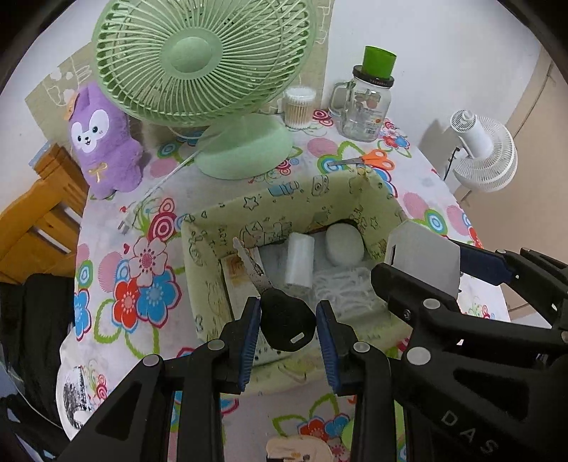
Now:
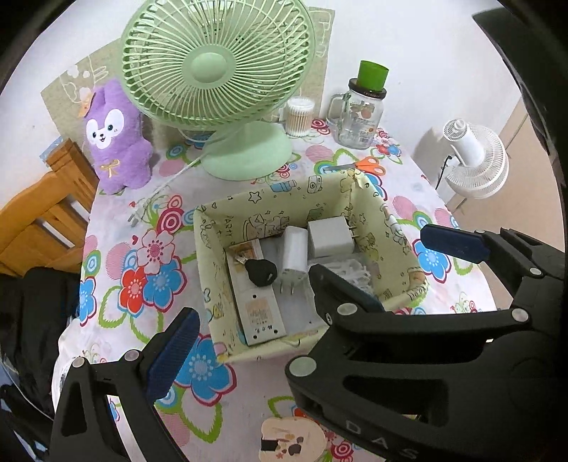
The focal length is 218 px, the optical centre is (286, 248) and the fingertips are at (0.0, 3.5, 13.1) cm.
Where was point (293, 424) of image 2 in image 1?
[298, 443]
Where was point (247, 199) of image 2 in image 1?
[242, 205]
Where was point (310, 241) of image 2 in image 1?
[316, 249]
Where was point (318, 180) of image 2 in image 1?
[324, 180]
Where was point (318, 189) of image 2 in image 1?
[324, 190]
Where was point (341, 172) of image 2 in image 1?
[349, 170]
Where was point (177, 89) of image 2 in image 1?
[156, 82]
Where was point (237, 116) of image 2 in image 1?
[229, 108]
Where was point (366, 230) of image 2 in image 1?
[378, 235]
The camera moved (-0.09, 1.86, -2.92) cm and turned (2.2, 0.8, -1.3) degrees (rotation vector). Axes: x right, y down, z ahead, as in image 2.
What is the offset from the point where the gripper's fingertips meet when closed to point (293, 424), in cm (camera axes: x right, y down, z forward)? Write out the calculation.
Same point in image 1: (298, 443)
Lens distortion: too large to triangulate
Depth by eye ≈ 18.6 cm
Right of the camera ≈ 0.8 cm
Down from the camera ≈ 19.8 cm
From the fingertips = (right, down, depth) - fingertips = (0.8, 19.8, 18.6) - (0.0, 3.5, 13.1) = (0.8, 16.3, 5.5) cm
If I closed now, would that point be between the fingertips? no
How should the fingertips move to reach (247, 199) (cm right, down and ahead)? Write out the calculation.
Same point in image 1: (242, 205)
Lens distortion: too large to triangulate
Depth by eye ≈ 21.3 cm
Right of the camera = (x - centre x) * depth / focal length = (247 - 286) * 21.3 / 218 = -3.8 cm
Down from the camera = (y - centre y) * depth / focal length = (199 - 248) * 21.3 / 218 = -4.8 cm
From the fingertips = (right, down, depth) - fingertips = (-3.8, -4.8, 21.3) - (0.0, 3.5, 13.1) = (-3.8, -8.3, 8.2) cm
If I closed now, would that point be between the fingertips? no
